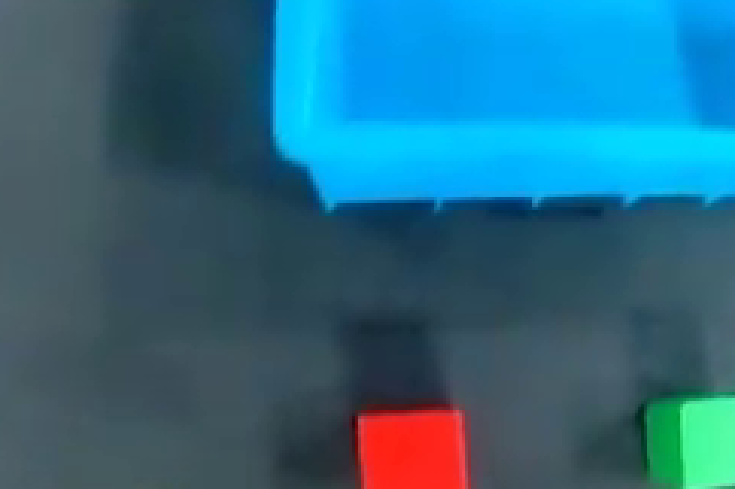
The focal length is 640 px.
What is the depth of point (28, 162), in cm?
21.8
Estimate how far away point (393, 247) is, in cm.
21.9
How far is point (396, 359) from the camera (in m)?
0.21
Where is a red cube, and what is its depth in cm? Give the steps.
Location: (408, 447)
Edge pixels: (359, 464), (465, 458)
Apparent size = sqrt((465 - 359)**2 + (464 - 458)**2) = 106 px
True size ~ 3.1 cm
Distance from the camera = focal length * true size / apparent size = 640 * 3.1 / 106 = 18.7 cm
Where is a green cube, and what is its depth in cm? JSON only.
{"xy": [700, 438], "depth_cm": 18.2}
